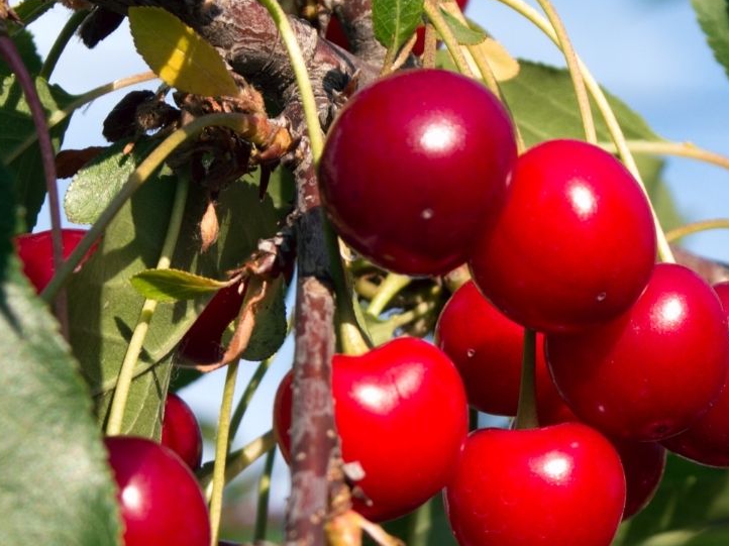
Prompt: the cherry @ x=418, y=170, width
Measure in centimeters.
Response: 1.7

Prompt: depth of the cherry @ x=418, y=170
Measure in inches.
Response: 8.2

